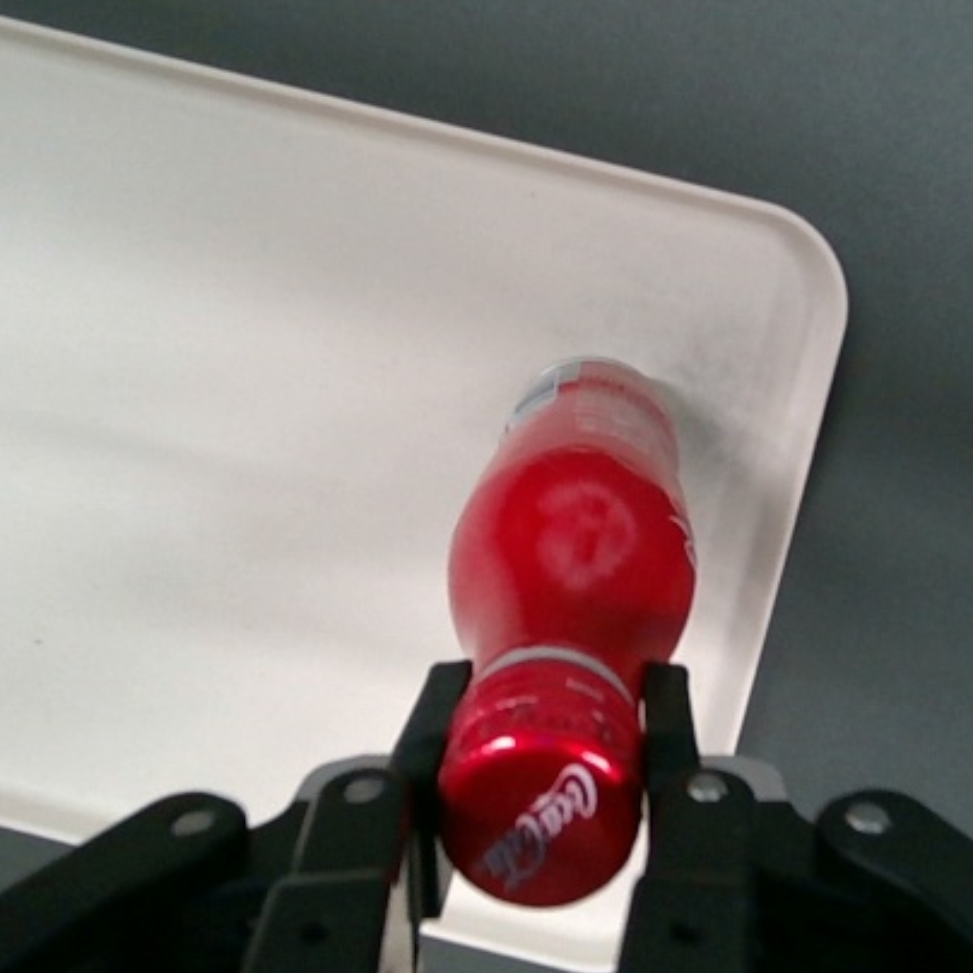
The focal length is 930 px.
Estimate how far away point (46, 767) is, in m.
0.323
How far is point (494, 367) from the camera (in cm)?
31.4
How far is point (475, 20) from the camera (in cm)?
30.9
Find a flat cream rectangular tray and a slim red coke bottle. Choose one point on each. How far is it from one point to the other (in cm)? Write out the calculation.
Flat cream rectangular tray: pixel (186, 350), depth: about 31.5 cm
Slim red coke bottle: pixel (567, 557), depth: about 15.8 cm
Gap in the image plane: about 14.3 cm
Depth gap = 31.5 - 15.8 = 15.7 cm
Total distance = sqrt(gap in the image plane^2 + depth gap^2) = sqrt(14.3^2 + 15.7^2) = 21.2 cm
